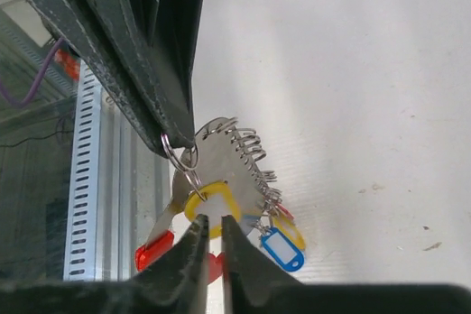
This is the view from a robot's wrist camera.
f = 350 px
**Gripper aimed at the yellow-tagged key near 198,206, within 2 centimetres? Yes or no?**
Yes

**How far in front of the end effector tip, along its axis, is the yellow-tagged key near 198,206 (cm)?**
About 0.8 centimetres along the axis.

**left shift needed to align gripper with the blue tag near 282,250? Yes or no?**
No

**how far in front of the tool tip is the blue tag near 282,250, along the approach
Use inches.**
2.7 inches.

